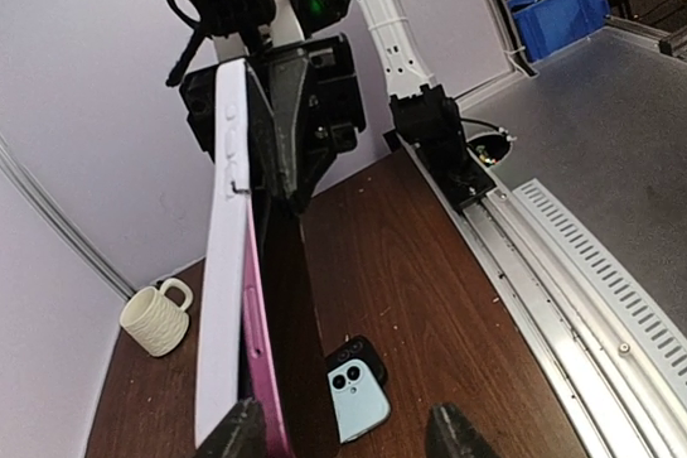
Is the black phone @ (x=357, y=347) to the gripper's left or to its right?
right
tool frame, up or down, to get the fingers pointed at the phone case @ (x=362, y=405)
down
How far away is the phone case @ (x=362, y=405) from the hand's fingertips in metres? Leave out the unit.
0.338
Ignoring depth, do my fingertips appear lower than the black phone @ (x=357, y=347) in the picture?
yes
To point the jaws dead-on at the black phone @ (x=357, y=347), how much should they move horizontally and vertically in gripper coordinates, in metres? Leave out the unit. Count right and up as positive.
(0.014, -0.254)
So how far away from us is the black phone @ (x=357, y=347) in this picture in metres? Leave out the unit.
0.465
